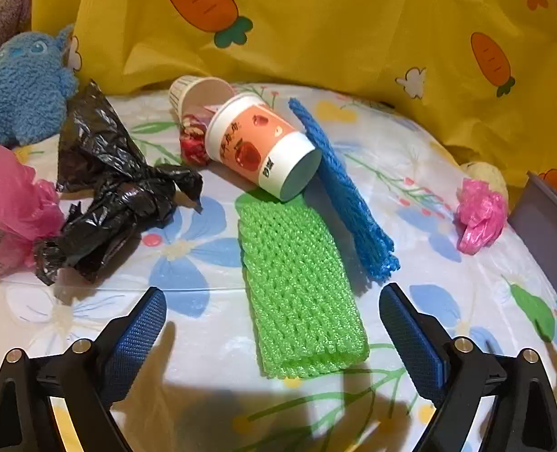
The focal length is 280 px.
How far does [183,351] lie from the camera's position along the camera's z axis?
0.419 feet

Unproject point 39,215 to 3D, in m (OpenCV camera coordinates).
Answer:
(-0.150, -0.004, 0.124)

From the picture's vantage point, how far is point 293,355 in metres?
0.12

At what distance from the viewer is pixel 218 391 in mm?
116

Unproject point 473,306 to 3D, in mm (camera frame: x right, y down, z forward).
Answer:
(160, 68, 177)

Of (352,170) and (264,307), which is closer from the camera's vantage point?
(264,307)

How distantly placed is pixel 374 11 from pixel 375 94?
5.84 inches

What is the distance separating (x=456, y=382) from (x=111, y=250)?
176 millimetres

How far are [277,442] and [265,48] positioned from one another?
458 mm

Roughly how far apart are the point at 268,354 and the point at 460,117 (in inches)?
23.29

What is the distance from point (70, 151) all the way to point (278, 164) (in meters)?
0.17

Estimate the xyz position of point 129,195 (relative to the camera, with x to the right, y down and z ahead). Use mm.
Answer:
(-97, -19, 161)

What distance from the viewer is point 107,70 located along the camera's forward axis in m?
0.27

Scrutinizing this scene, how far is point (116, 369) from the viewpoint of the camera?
0.222ft

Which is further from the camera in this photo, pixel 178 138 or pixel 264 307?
pixel 178 138

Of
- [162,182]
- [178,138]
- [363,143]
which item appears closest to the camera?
[162,182]

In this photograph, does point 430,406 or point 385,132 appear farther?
point 385,132

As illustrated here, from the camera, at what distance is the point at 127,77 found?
0.944 ft

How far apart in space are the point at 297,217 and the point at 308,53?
11.94 inches

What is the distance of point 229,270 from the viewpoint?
0.17 m

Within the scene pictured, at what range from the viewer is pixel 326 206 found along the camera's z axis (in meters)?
0.23

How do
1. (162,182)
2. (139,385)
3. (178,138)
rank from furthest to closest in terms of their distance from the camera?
(178,138)
(162,182)
(139,385)

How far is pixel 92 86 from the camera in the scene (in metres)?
0.15
